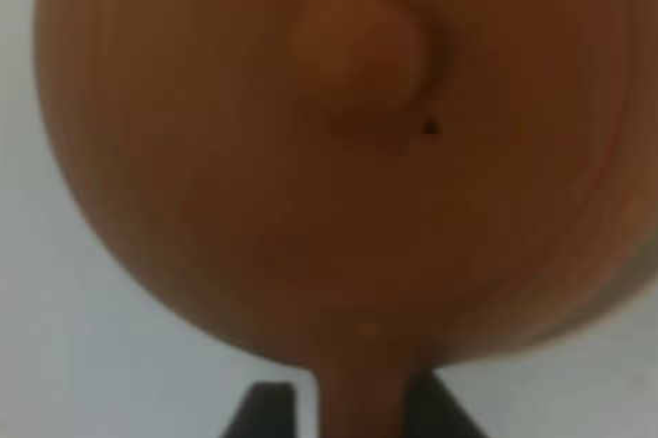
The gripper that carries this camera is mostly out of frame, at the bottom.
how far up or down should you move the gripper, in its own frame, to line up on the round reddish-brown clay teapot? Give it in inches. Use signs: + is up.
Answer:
+1.3
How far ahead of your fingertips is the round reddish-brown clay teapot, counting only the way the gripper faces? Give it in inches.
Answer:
1.8
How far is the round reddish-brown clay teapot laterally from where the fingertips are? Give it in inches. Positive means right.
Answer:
+0.3
